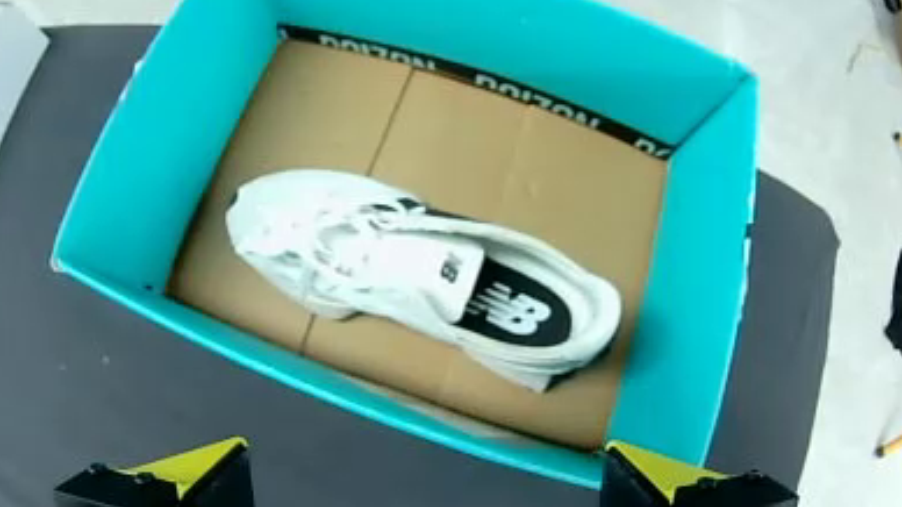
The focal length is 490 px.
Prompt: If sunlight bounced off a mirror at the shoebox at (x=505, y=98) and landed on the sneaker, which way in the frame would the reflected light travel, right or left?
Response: Left

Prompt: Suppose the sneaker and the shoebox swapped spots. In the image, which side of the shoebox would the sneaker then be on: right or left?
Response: Right

